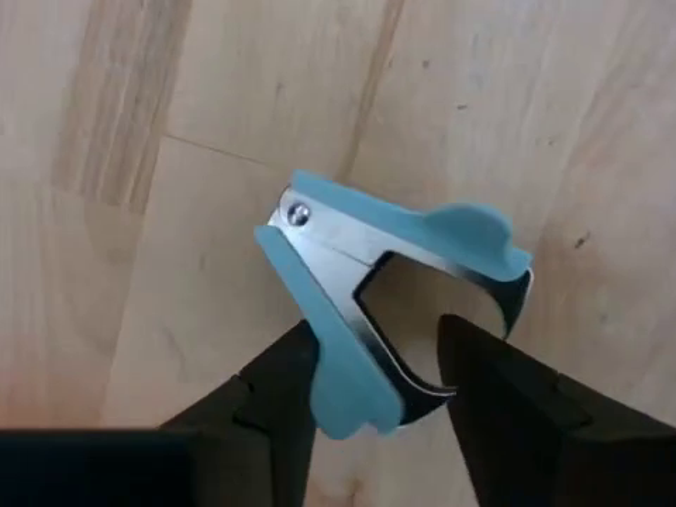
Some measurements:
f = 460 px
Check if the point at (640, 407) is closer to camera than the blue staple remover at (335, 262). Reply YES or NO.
NO.
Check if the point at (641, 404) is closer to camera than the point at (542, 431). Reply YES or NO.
NO.
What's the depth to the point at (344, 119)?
0.108 m.
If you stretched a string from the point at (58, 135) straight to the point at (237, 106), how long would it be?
0.048 m.
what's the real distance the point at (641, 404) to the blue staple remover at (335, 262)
0.086 m.
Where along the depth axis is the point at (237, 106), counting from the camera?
0.110 m.
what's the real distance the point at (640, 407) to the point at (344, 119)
0.102 m.
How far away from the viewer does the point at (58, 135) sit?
0.116 m.
